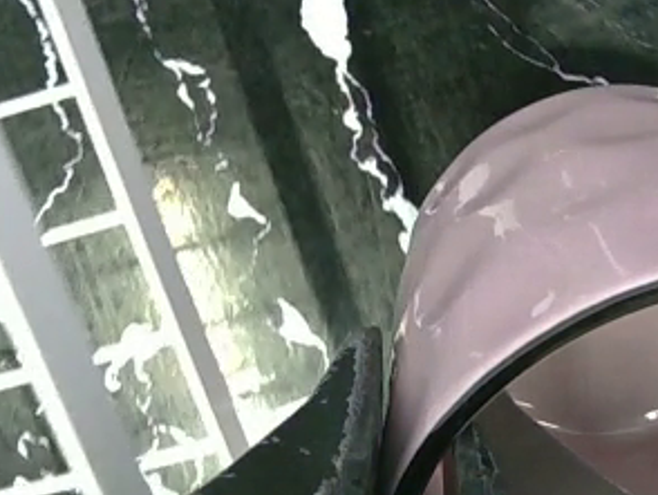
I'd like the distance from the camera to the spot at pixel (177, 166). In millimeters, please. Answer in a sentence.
The z-distance from the camera to the spot at pixel (177, 166) is 220 millimeters.
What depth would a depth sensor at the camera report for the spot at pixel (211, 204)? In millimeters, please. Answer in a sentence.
The z-distance from the camera to the spot at pixel (211, 204) is 222 millimeters.
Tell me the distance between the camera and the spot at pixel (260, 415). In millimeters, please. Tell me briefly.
The depth of the spot at pixel (260, 415) is 236 millimeters.
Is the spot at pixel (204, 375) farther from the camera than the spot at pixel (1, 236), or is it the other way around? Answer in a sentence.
Checking the spot at pixel (204, 375) against the spot at pixel (1, 236), the farther from the camera turns out to be the spot at pixel (204, 375).
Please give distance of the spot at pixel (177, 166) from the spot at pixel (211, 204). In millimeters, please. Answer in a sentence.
The straight-line distance between the spot at pixel (177, 166) and the spot at pixel (211, 204) is 12 millimeters.
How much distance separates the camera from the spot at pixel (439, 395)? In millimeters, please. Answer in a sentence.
Looking through the camera, the spot at pixel (439, 395) is about 102 millimeters away.
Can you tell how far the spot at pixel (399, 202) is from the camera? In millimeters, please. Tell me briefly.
The depth of the spot at pixel (399, 202) is 216 millimeters.
